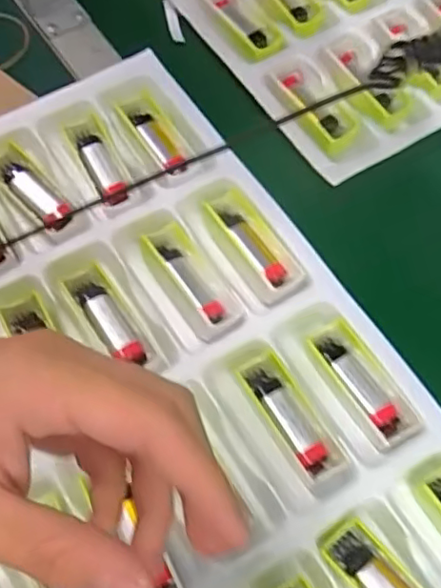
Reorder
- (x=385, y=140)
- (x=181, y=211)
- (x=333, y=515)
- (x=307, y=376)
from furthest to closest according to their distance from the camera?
1. (x=385, y=140)
2. (x=181, y=211)
3. (x=307, y=376)
4. (x=333, y=515)

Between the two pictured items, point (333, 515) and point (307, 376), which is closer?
point (333, 515)

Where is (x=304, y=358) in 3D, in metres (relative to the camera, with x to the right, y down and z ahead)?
(0.051, 0.042, 0.384)

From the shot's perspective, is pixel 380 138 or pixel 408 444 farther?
pixel 380 138

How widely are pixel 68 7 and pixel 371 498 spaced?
1.485 feet

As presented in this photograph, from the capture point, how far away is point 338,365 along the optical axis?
37.9 cm

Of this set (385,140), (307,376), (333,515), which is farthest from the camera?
(385,140)

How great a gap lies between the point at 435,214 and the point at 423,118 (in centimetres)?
8.3

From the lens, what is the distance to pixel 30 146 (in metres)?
0.438

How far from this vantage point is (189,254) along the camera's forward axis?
1.330 feet

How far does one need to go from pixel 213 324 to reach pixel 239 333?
1.7cm

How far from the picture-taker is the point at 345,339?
38.1 cm

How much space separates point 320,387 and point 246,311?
2.58 inches

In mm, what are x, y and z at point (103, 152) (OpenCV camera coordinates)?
(-85, -100, 438)

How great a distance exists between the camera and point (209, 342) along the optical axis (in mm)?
380

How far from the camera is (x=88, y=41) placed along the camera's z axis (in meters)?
0.531

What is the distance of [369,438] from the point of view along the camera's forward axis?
1.193 ft

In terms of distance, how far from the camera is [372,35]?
1.666 feet

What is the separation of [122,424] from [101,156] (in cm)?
30.3

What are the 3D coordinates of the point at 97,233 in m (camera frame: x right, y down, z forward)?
(-0.083, -0.039, 0.405)

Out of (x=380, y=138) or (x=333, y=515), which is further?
(x=380, y=138)

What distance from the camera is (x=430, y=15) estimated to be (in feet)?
1.713

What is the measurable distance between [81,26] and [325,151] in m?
0.238
